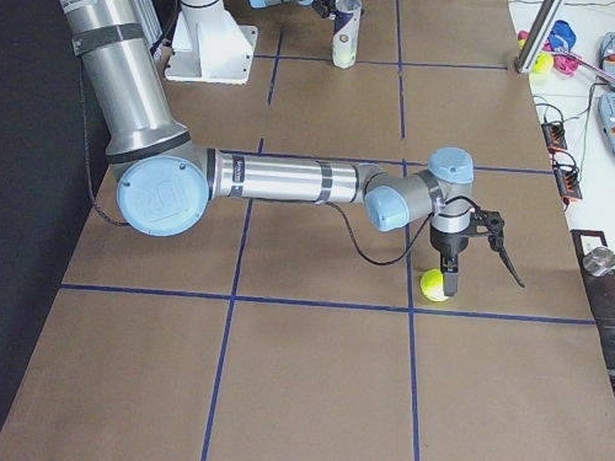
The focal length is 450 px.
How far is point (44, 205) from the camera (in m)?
1.104
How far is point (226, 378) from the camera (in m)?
0.931
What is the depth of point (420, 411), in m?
0.894
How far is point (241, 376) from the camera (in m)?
0.931
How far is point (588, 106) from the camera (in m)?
1.502
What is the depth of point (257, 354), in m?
0.958
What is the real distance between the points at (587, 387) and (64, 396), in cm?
105.2
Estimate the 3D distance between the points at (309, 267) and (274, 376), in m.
0.247
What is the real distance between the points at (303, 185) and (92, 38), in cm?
41.1
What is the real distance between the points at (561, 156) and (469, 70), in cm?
38.3
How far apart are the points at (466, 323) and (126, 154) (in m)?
0.783
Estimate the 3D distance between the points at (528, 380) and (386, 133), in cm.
69.4
